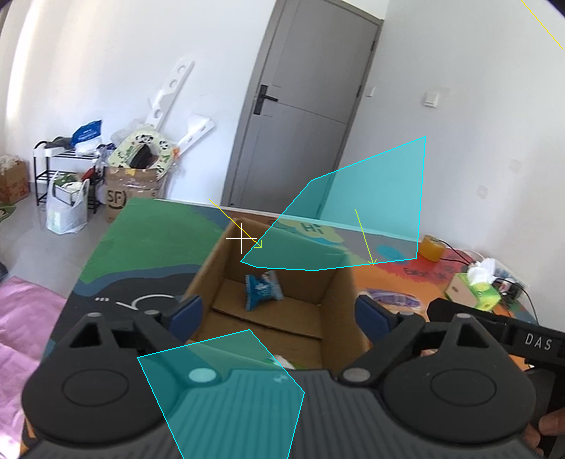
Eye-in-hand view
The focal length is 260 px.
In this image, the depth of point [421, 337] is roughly eight centimetres.
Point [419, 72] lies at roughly one hundred twenty-two centimetres from the camera.
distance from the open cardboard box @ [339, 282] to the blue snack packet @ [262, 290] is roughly ten centimetres
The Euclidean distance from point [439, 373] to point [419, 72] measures one hundred seventy-six centimetres.
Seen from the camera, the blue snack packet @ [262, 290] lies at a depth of thirty-three centimetres.
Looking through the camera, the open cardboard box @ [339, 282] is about thirty-two centimetres away.
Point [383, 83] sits one hundred fifty-eight centimetres from the camera.
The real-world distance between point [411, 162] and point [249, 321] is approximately one hundred thirty-seven centimetres.
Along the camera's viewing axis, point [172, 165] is one hundred fifty-five centimetres out.
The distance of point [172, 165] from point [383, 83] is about one hundred fifty-nine centimetres.
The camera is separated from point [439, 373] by five centimetres.
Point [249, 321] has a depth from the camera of thirty-one centimetres.
